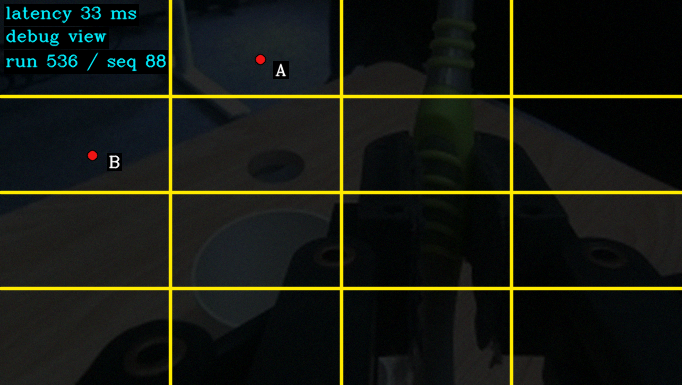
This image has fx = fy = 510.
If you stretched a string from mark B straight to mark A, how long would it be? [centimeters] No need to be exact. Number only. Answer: 79
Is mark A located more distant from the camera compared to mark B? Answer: Yes.
